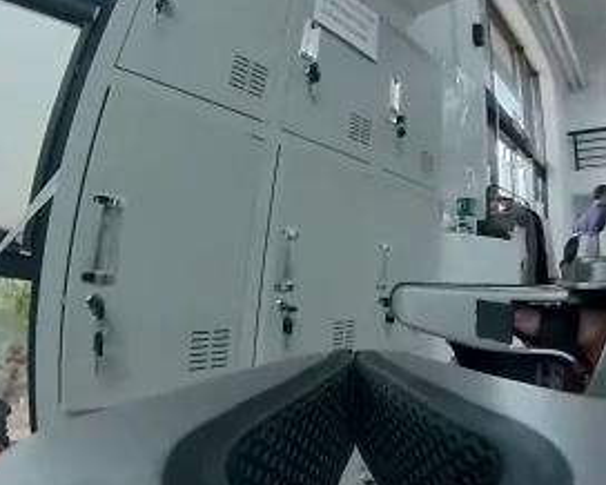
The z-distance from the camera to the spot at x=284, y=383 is 90 mm.
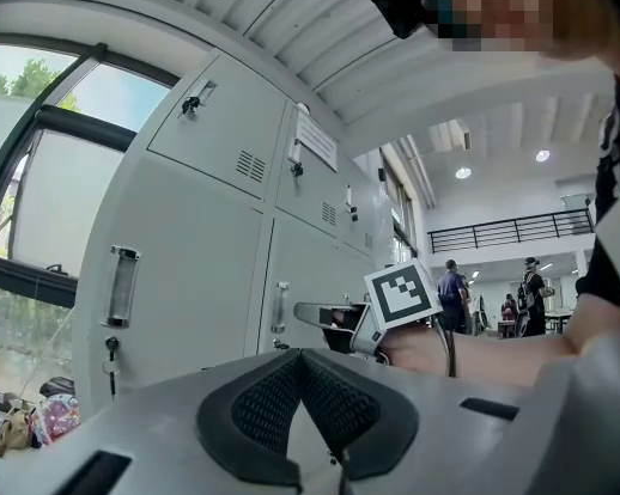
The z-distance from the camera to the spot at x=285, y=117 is 507 mm.
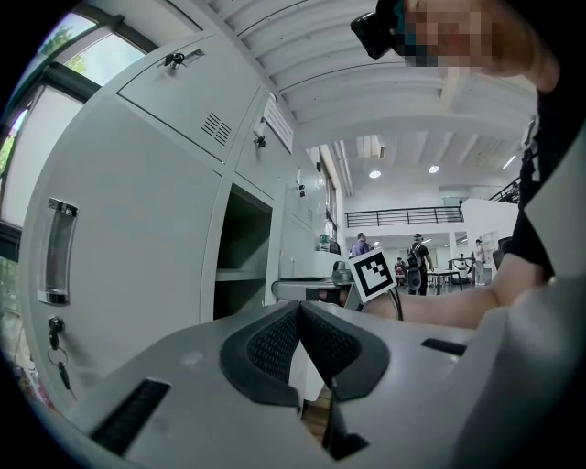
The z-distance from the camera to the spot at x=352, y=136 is 1357 mm.
